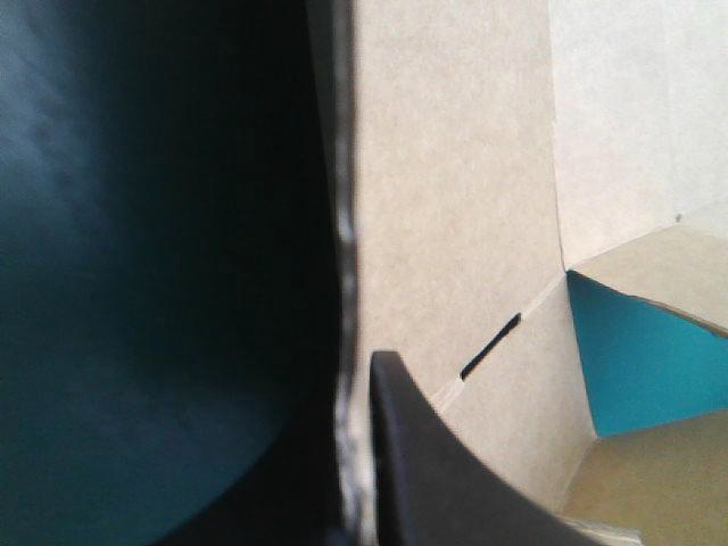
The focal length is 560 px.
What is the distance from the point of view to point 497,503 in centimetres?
6.6

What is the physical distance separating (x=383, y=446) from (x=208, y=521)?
3.1 cm

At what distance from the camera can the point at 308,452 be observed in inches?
3.10

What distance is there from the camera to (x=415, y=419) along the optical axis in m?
0.088

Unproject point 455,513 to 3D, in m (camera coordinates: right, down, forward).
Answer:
(0.011, 0.030, 0.063)

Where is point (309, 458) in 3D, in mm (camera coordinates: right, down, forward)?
(-7, 29, 77)

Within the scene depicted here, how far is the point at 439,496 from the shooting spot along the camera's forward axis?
0.067m

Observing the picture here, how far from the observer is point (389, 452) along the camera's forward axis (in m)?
0.080

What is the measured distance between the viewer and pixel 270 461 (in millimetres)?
77

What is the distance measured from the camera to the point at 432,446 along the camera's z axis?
0.262 feet

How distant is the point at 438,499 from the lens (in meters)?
0.066

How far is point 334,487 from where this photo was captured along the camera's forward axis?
0.070 meters

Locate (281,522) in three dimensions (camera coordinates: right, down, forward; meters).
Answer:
(-0.008, 0.030, 0.062)
